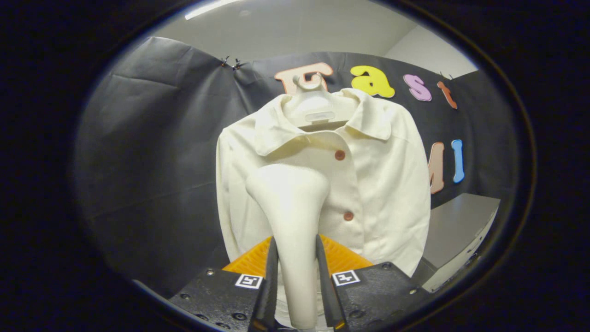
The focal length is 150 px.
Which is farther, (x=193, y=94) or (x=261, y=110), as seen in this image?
(x=193, y=94)

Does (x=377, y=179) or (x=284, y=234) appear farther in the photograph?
(x=377, y=179)

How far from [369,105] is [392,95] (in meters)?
0.582

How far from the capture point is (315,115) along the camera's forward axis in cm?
22.8

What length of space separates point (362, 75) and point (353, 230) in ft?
2.669

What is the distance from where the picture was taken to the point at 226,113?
540 mm

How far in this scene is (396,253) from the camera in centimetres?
17.6

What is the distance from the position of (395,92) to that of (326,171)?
0.745 meters

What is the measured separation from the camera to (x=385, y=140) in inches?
8.12

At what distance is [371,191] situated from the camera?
0.199 meters

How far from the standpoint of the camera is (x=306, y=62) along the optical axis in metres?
0.596

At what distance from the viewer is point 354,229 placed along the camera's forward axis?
19.2 centimetres

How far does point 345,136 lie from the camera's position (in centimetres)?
20.6

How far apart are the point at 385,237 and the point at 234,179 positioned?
0.876 ft

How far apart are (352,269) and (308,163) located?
0.166 meters

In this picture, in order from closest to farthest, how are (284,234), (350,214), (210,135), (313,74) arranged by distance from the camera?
(284,234) < (350,214) < (210,135) < (313,74)

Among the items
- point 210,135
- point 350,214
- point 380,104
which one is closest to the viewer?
point 350,214

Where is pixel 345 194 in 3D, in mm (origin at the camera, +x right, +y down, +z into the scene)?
(64, 41, 200)

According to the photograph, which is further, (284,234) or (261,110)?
(261,110)

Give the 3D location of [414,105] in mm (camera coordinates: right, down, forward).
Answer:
(618, -397, 537)

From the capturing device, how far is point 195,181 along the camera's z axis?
0.380m

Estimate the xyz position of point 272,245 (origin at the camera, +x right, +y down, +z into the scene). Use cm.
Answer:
(-2.4, 7.6, 11.4)

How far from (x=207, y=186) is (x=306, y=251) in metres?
0.419
